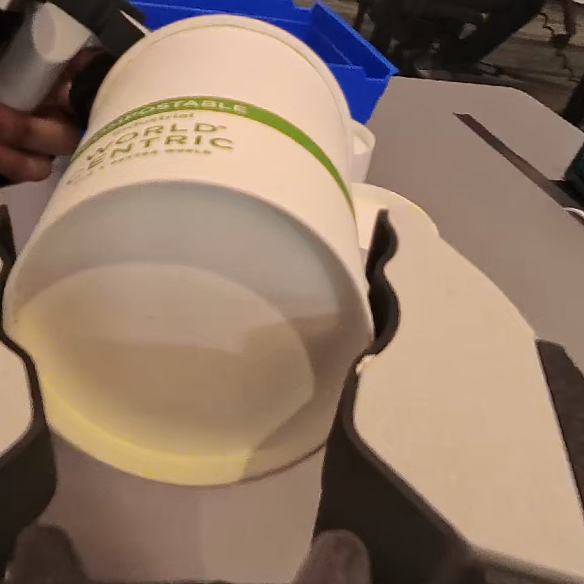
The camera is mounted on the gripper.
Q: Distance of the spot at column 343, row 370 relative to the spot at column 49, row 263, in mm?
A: 52 mm
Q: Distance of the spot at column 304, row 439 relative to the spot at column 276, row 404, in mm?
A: 9 mm
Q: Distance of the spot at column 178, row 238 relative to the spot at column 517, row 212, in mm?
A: 552 mm
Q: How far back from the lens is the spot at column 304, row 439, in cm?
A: 10.6 cm
